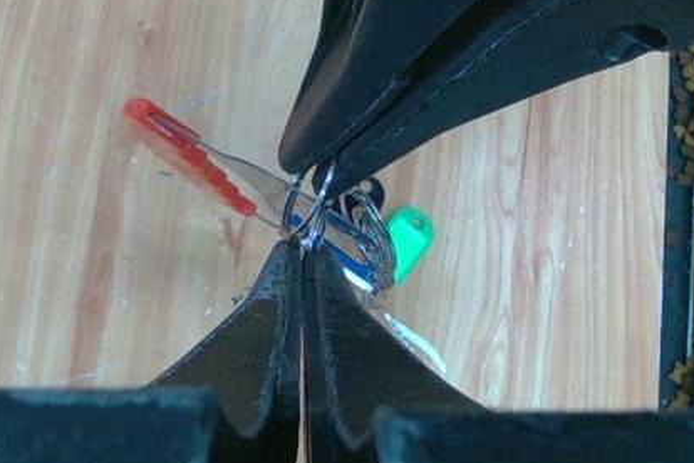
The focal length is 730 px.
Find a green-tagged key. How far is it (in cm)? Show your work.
Pixel: (409, 225)
Opposite edges: (407, 206), (416, 264)
Size in pixels = √((416 - 407)² + (264 - 206)²) = 59 px
True size ≈ 2.7 cm
Distance from the camera = focal length × true size / size in pixels = 730 × 2.7 / 59 = 33.4 cm
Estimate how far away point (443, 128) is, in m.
0.133
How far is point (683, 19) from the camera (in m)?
0.090
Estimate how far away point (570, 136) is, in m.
0.352
